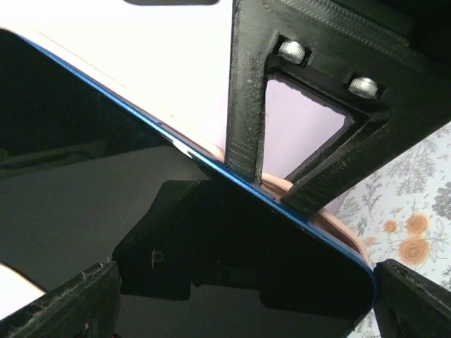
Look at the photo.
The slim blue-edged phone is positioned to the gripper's left.
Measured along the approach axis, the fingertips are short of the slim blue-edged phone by 0.5 inches.
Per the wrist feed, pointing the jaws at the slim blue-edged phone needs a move up.
